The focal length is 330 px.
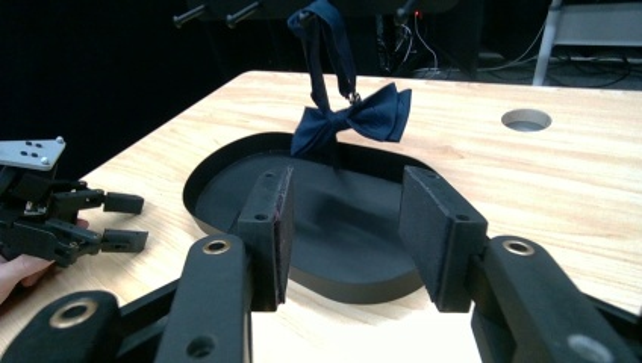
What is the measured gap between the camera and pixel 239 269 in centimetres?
6.4

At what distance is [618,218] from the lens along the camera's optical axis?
0.257m

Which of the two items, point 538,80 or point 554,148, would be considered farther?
point 538,80

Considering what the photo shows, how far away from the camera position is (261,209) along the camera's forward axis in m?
0.079

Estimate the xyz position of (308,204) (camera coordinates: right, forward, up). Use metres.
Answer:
(-0.012, 0.344, -0.023)

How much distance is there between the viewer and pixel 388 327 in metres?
0.231

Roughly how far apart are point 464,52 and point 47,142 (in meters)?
1.658

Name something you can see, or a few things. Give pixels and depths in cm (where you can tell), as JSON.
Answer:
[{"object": "black oval tray", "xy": [227, 162], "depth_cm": 42.9}, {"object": "dark blue bow tie", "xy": [356, 118]}]

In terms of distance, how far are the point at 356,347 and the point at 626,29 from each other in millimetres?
1650

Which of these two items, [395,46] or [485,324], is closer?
[485,324]

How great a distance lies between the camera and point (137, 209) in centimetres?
39.4

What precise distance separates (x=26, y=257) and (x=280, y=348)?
25.6 centimetres

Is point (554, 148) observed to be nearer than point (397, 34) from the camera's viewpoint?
Yes

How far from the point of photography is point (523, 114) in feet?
1.296

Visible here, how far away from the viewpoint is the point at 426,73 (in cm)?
187.6

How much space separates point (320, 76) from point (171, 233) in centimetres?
23.2

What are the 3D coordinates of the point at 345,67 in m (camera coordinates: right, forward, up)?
(0.020, 0.243, 0.086)

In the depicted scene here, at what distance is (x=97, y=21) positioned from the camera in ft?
2.881
